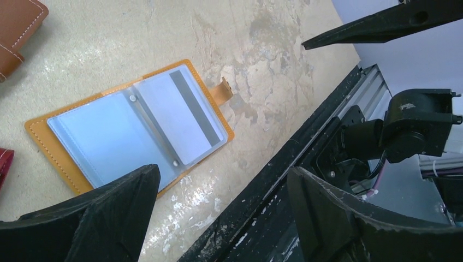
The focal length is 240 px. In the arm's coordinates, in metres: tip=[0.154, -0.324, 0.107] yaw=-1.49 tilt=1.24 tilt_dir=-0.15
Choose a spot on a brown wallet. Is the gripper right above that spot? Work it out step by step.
Brown wallet: pixel (23, 13)
Going straight down, the gripper lands at: (171, 184)
Offset right in the picture ≈ -0.130 m
Offset up in the picture ≈ 0.110 m
Picture right, in the arm's axes = (cos(yaw), sin(yaw)) = (cos(-1.49), sin(-1.49)) = (0.081, -0.997)
Picture up, in the arm's axes = (-sin(yaw), cos(yaw)) = (0.997, 0.081)
Move = offset right * picture right + offset up * picture up = -0.130 * (0.081, -0.997) + 0.110 * (0.997, 0.081) = (0.099, 0.139) m
Goal = tip + move = (0.154, -0.324) + (0.099, 0.139) = (0.253, -0.185) m
Length of the move = sqrt(0.099^2 + 0.139^2) = 0.171 m
Lined up (within 0.02 m)? 0.171 >= 0.02, so no
